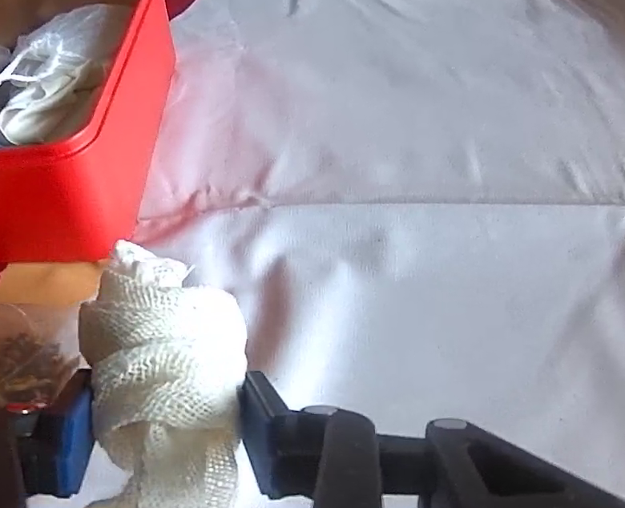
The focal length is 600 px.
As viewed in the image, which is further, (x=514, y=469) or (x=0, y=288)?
(x=0, y=288)

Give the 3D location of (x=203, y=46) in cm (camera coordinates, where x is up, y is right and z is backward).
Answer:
(13.4, -6.6, -36.4)

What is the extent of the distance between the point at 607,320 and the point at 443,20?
0.242 m

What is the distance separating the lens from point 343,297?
0.231m

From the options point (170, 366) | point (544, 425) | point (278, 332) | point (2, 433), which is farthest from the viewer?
point (278, 332)

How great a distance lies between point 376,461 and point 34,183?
179mm

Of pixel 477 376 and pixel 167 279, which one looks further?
pixel 477 376

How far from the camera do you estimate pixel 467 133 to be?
0.302m

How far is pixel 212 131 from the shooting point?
30.5 centimetres

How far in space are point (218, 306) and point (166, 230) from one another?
125 millimetres

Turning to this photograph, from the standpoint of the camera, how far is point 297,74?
0.337 m

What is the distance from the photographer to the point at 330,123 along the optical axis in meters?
0.307

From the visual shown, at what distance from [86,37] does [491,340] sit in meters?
0.228

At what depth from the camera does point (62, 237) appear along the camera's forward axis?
233 millimetres

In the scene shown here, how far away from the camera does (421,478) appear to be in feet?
0.297

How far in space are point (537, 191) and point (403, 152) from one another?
6.9 centimetres

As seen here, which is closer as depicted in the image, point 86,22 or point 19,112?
point 19,112

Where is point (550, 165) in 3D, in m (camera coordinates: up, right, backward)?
(0.043, 0.124, -0.287)

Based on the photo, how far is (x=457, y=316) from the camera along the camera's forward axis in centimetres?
22.6

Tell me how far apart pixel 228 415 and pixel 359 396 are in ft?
0.293

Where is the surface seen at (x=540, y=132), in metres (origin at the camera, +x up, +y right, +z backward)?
(0.063, 0.126, -0.303)

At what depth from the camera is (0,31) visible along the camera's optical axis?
0.337m

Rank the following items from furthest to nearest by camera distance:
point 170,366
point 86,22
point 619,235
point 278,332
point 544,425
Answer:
point 86,22
point 619,235
point 278,332
point 544,425
point 170,366
